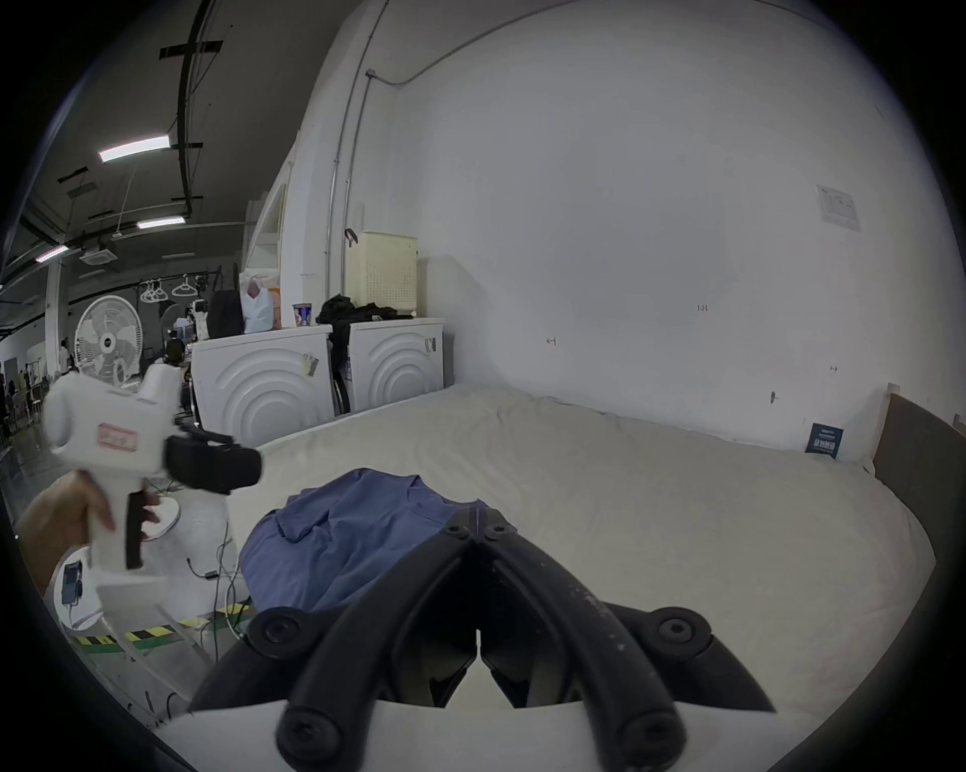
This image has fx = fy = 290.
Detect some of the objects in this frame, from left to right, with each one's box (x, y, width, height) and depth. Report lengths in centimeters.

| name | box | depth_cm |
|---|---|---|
| white washing machine | [191, 325, 144, 122] | 83.2 |
| blue shirt | [239, 468, 247, 143] | 39.1 |
| black cloth | [315, 295, 97, 118] | 127.6 |
| white washing machine | [343, 318, 101, 94] | 130.0 |
| beige plastic basket | [346, 231, 71, 82] | 142.1 |

